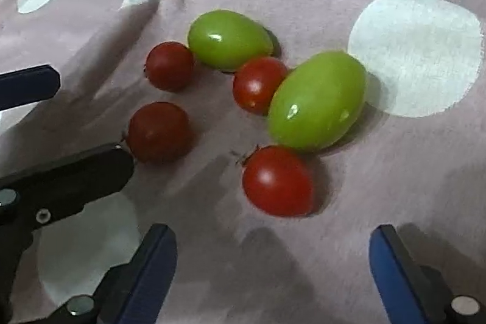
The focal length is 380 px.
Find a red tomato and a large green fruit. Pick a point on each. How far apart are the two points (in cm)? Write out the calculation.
Red tomato: pixel (276, 182), depth ~ 14.4 cm
Large green fruit: pixel (317, 103), depth ~ 15.0 cm
Difference in the image plane ~ 3.5 cm
Depth difference = 15.0 - 14.4 = 0.6 cm
Straight-line distance = sqrt(difference in the image plane**2 + depth difference**2) = sqrt(3.5**2 + 0.6**2) = 3.6 cm
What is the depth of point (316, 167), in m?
0.167
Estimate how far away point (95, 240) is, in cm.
16.9
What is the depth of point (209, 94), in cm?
20.1
